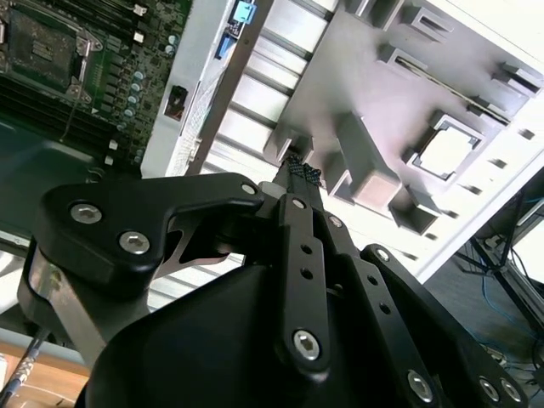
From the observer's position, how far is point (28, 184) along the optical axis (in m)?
0.303

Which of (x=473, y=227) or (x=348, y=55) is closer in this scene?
(x=348, y=55)

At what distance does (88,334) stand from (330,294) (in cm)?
5.9

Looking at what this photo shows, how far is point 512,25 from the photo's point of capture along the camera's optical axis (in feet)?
1.006

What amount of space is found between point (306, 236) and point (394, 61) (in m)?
0.268

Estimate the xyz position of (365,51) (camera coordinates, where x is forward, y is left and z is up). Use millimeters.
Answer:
(324, -92, 146)

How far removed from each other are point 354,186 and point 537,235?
1427 mm

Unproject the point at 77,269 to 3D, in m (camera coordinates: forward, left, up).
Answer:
(0.070, 0.040, -0.014)

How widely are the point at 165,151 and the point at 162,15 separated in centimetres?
16.8

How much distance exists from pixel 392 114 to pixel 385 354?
0.328 metres

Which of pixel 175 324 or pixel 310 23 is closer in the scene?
pixel 175 324

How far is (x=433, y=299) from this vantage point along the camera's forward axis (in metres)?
0.103

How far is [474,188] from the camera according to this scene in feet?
1.335

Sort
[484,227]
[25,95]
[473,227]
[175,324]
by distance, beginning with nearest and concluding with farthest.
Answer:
1. [175,324]
2. [25,95]
3. [473,227]
4. [484,227]

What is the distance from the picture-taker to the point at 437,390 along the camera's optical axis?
0.066 metres

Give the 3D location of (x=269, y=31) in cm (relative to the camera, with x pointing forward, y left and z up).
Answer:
(32.3, 0.1, 16.4)

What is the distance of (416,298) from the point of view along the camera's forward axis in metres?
0.101

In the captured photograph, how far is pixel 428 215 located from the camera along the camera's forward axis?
0.388m

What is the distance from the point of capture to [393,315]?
3.25 inches

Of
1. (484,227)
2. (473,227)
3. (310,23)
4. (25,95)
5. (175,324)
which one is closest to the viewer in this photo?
(175,324)

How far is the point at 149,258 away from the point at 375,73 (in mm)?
325

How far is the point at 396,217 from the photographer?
0.400 meters

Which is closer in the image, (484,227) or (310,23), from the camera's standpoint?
(310,23)
